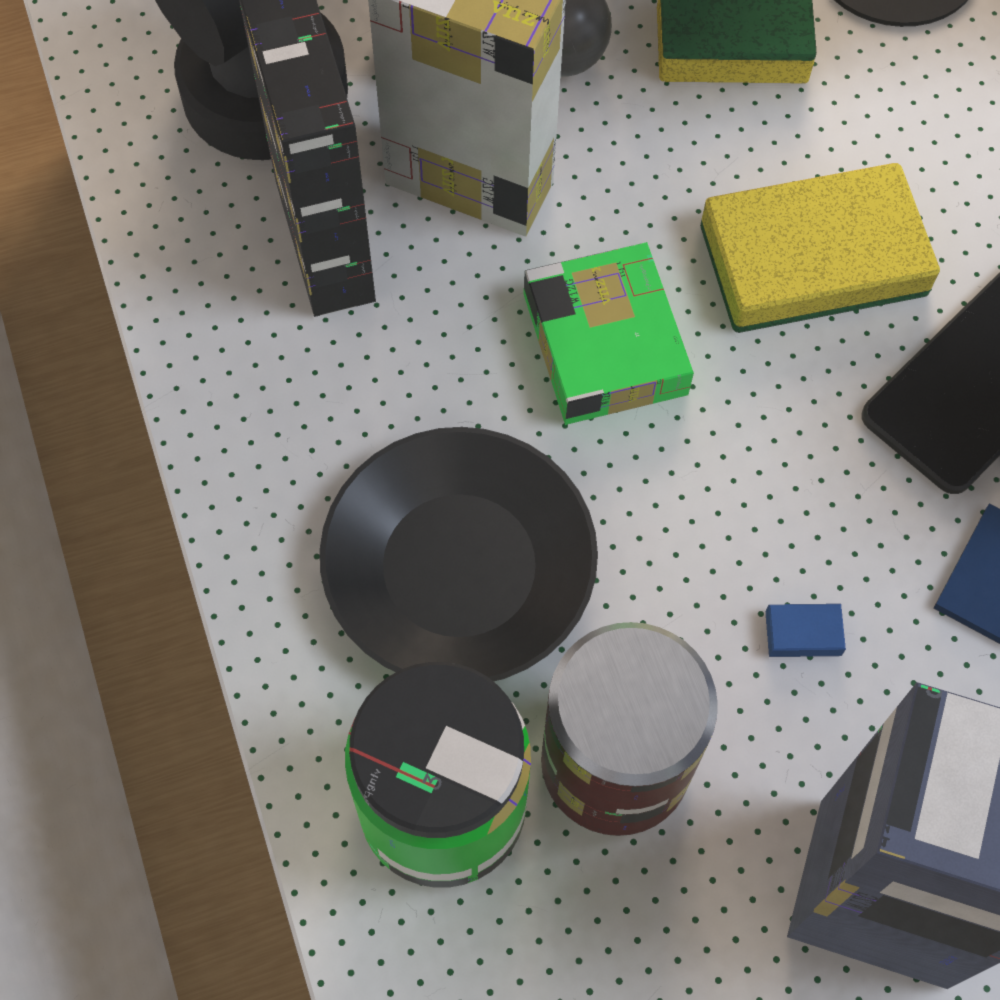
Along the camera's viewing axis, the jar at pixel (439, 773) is 711 mm out.
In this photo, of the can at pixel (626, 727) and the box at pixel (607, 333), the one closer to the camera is the can.
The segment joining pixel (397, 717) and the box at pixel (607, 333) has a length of 272 mm.
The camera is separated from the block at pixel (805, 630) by 847 mm.
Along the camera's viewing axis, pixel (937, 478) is 886 mm out.
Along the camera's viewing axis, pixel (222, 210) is 956 mm out.
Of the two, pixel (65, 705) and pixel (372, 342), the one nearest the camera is pixel (372, 342).
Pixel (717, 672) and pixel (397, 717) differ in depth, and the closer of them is pixel (397, 717).
